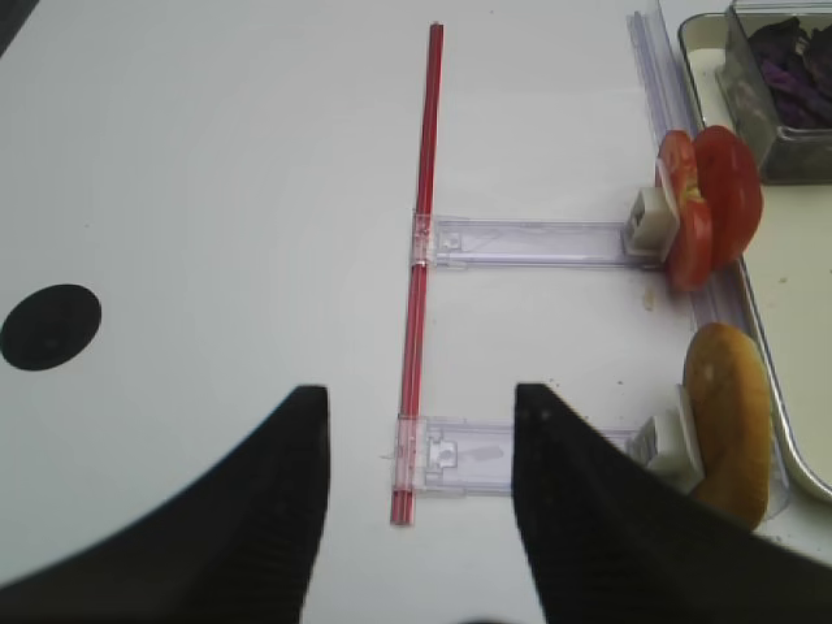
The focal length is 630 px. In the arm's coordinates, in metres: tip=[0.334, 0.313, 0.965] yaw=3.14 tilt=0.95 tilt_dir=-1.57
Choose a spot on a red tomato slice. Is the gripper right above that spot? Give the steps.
Red tomato slice: pixel (729, 181)
Going straight down, the gripper lands at: (425, 590)
Gap right in the image ≈ 0.162 m
Gap up in the image ≈ 0.181 m
Image right, in the arm's axes = (cos(yaw), sin(yaw)) = (cos(3.14), sin(3.14)) = (-1.000, 0.002)
Image up, in the arm's axes = (-sin(yaw), cos(yaw)) = (-0.002, -1.000)
Move = gap right × image right + gap up × image up = 0.162 × (-1.000, 0.002) + 0.181 × (-0.002, -1.000) = (-0.162, -0.181) m
New position = tip + move = (0.334, 0.313) + (-0.162, -0.181) = (0.172, 0.132) m
Length of the move = √((-0.162)² + (-0.181)²) = 0.243 m
Lined up (within 0.02 m)? 0.243 ≥ 0.02, so no
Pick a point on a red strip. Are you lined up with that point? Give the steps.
Red strip: pixel (411, 376)
Going straight down, the gripper lands at: (425, 590)
Gap right in the image ≈ -0.006 m
Gap up in the image ≈ 0.109 m
Image right, in the arm's axes = (cos(yaw), sin(yaw)) = (cos(3.14), sin(3.14)) = (-1.000, 0.002)
Image up, in the arm's axes = (-sin(yaw), cos(yaw)) = (-0.002, -1.000)
Move = gap right × image right + gap up × image up = -0.006 × (-1.000, 0.002) + 0.109 × (-0.002, -1.000) = (0.006, -0.109) m
New position = tip + move = (0.334, 0.313) + (0.006, -0.109) = (0.340, 0.204) m
Length of the move = √(0.006² + (-0.109)²) = 0.109 m
Lined up (within 0.02 m)? 0.109 ≥ 0.02, so no
